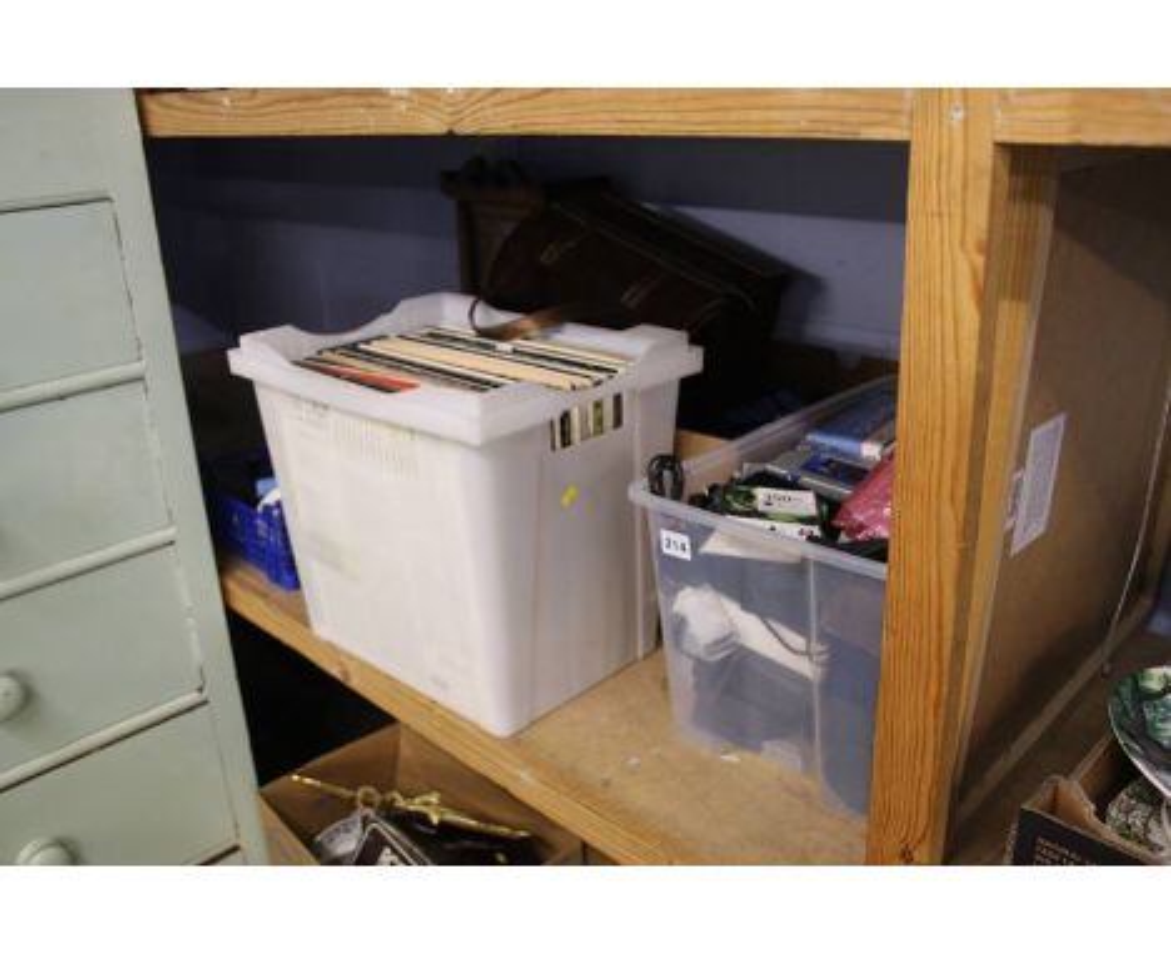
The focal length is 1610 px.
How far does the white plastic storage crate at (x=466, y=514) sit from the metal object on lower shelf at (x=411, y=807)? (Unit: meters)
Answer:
About 0.51 meters apart.
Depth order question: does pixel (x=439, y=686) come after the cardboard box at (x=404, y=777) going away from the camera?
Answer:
no
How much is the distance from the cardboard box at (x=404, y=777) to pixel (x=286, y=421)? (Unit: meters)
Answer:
That's roughly 0.54 meters.
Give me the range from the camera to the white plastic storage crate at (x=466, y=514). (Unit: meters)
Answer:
Roughly 1.36 meters from the viewpoint.
